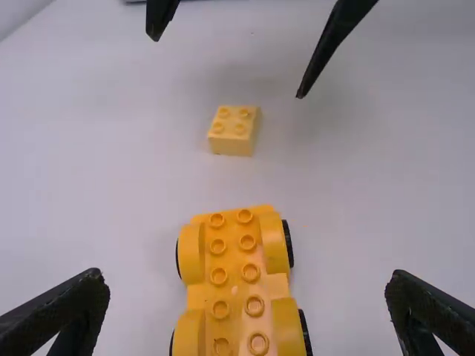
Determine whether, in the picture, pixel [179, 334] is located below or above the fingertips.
Below.

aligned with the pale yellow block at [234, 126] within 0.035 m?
Yes.

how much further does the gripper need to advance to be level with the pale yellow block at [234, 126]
0.14 m.

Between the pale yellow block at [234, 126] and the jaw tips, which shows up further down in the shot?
The jaw tips.

